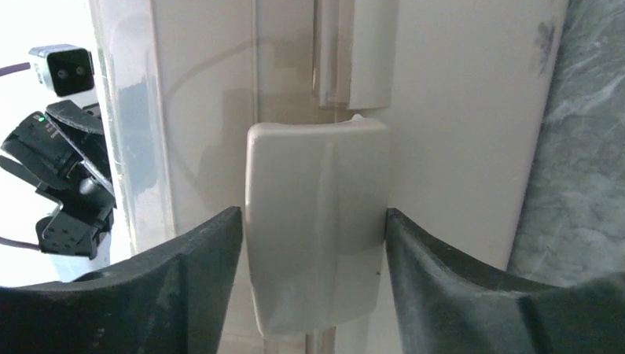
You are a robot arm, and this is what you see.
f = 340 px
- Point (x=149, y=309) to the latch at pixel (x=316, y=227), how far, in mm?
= 66
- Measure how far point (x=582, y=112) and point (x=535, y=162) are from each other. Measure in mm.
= 37
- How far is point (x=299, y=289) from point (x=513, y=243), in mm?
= 139
